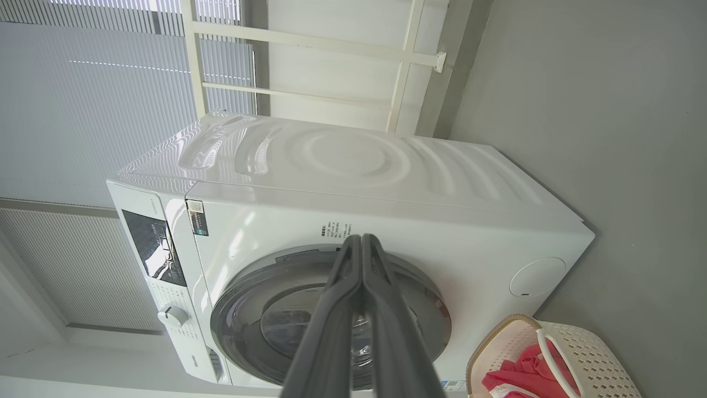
<question>So how far is the red clothes at pixel (525, 372) from the point at (434, 31)?</question>
<answer>128.9 cm</answer>
<question>How far is the white washing machine at pixel (342, 183) from me, looking through this camera?</question>
<answer>50.3 cm</answer>
<question>which one closer to camera, the machine stand white blinds at pixel (83, 110) or the red clothes at pixel (525, 372)?</question>
<answer>The red clothes</answer>
<question>What's the camera's distance to the dial at pixel (172, 317)?</question>
<answer>53.9 cm</answer>
<question>Looking at this photo, what's the depth of the cream basket at pixel (596, 348)?</question>
<answer>41.0 cm</answer>
<question>Which one is farther, camera-wise: the point at (182, 74) or the point at (547, 110)?</question>
<answer>The point at (182, 74)</answer>
<question>What's the 3D distance the dial at pixel (172, 317) to the cream basket at pixel (596, 348)?</question>
<answer>76.0 cm</answer>
